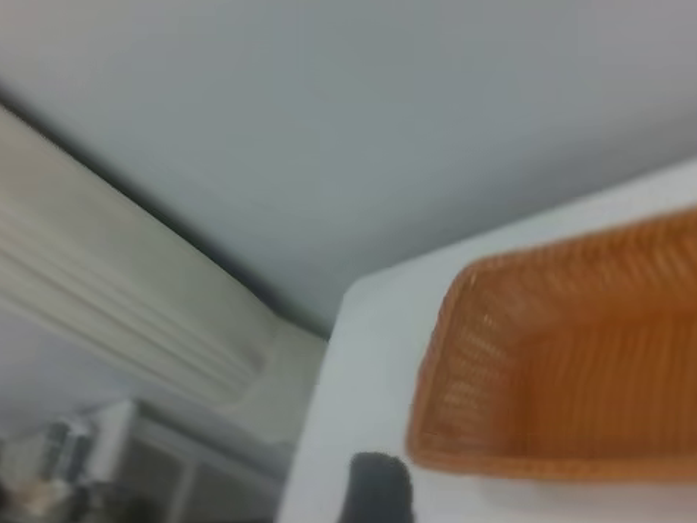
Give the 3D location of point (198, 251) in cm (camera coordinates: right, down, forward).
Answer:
(-18.5, -1.2, 109.9)

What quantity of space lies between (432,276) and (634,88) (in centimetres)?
31.2

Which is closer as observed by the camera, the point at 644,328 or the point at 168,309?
the point at 644,328

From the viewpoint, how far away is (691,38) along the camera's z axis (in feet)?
2.238

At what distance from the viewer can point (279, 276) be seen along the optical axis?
1154 mm

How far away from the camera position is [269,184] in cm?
96.2

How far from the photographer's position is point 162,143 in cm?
92.8

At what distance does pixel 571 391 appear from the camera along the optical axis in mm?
719

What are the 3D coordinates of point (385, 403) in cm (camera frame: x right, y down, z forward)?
(3.8, 14.7, 92.4)

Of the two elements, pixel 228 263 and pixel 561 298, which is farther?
pixel 228 263

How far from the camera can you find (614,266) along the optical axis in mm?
681

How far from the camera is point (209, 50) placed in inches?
30.94

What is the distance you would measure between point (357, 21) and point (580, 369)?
331 millimetres

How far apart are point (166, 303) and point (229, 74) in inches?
13.71

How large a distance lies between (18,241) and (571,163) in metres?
0.561

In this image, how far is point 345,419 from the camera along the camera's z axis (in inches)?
38.12
